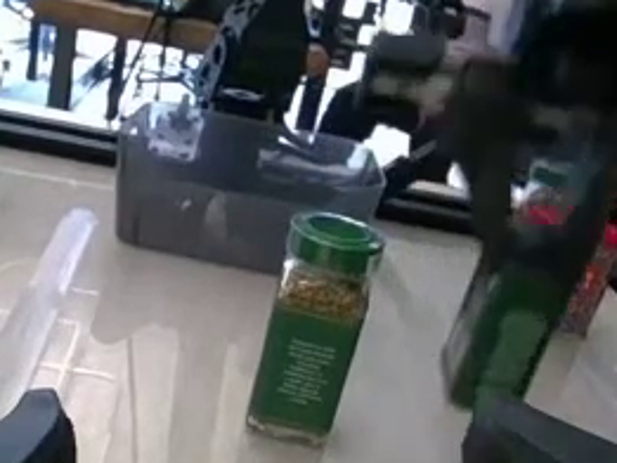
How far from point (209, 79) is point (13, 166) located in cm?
25.6

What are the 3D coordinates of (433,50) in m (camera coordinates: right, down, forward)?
(0.052, -0.077, 0.349)

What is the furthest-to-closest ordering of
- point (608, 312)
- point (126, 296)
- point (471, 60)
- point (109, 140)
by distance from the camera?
point (109, 140), point (608, 312), point (126, 296), point (471, 60)

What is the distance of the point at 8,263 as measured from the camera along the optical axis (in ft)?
1.819

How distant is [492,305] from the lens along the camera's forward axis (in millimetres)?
356

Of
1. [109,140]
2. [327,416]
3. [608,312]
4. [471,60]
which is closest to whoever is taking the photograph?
[471,60]

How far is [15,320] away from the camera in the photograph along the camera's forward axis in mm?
473

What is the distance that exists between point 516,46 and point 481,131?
38mm

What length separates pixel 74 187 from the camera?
0.777 metres

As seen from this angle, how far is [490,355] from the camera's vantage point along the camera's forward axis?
362mm

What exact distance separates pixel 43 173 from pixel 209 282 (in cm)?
30.2

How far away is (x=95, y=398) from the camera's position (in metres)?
0.406

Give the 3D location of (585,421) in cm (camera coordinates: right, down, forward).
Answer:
(18.3, 12.9, 53.4)

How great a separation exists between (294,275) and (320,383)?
0.065m

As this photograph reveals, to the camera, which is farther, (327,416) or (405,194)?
(405,194)

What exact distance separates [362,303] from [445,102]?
103 millimetres

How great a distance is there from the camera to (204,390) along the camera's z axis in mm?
440

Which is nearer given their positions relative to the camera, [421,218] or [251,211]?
[251,211]

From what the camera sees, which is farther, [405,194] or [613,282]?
[405,194]

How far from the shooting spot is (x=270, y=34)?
68.8 cm

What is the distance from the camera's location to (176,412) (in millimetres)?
409

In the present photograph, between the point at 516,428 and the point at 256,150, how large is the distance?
555 mm

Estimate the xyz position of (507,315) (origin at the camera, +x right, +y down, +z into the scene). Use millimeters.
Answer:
(86, 38, 354)
